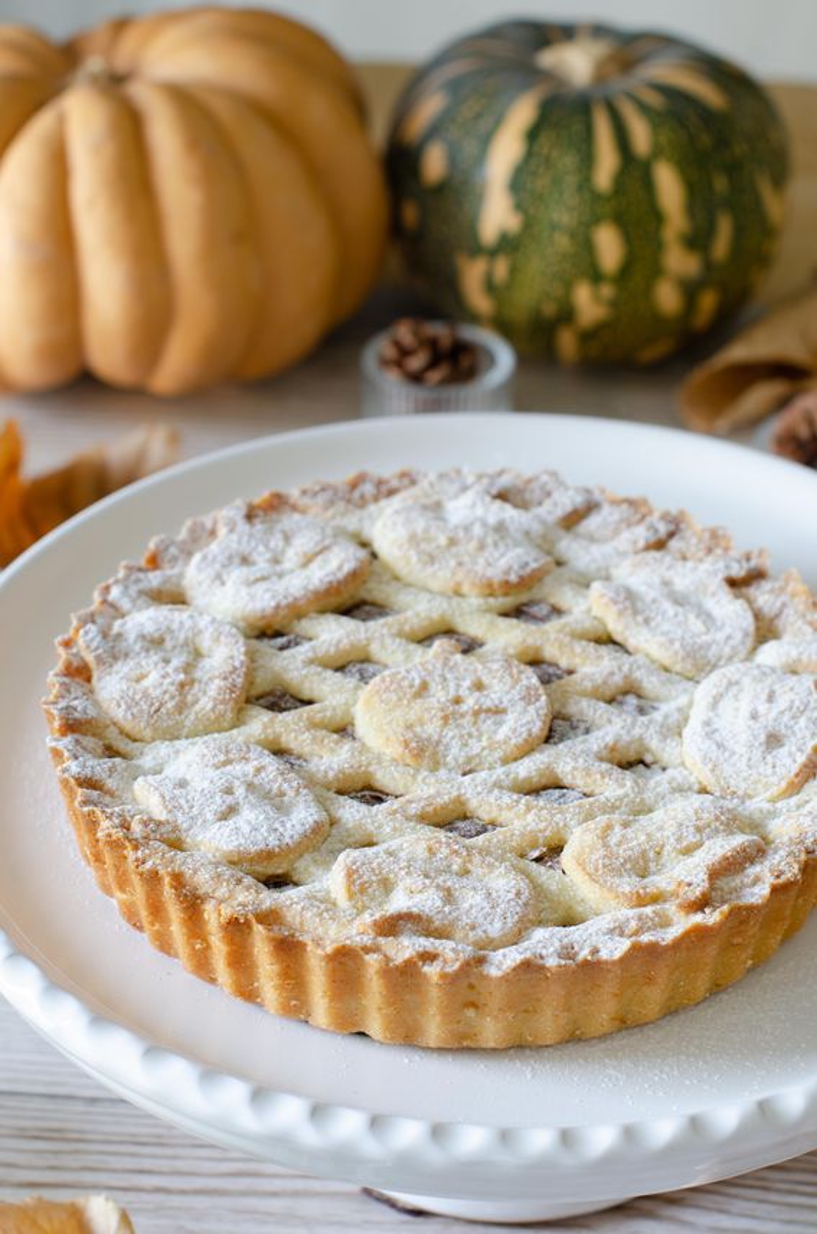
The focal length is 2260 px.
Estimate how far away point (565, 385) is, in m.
1.111
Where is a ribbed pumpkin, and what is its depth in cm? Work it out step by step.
Position in the image: (587, 186)
Endpoints: (388, 160), (780, 212)
Apparent size = sqrt((780 - 388)**2 + (212 - 160)**2) = 395 px
Real size ~ 18.7 cm
Depth = focal length * real size / apparent size = 2260 * 18.7 / 395 = 107.0 cm
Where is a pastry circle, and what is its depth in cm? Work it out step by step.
Position in the image: (435, 893)
Endpoints: (332, 875), (536, 908)
Apparent size = sqrt((536 - 332)**2 + (908 - 875)**2) = 207 px
Real size ~ 6.6 cm
Depth = focal length * real size / apparent size = 2260 * 6.6 / 207 = 72.1 cm
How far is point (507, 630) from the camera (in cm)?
80.7
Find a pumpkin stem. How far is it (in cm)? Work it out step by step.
Position in the image: (579, 59)
Endpoints: (533, 58), (618, 59)
Apparent size = sqrt((618 - 533)**2 + (59 - 58)**2) = 85 px
Real size ~ 4.1 cm
Depth = focal length * real size / apparent size = 2260 * 4.1 / 85 = 109.0 cm
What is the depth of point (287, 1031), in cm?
71.1
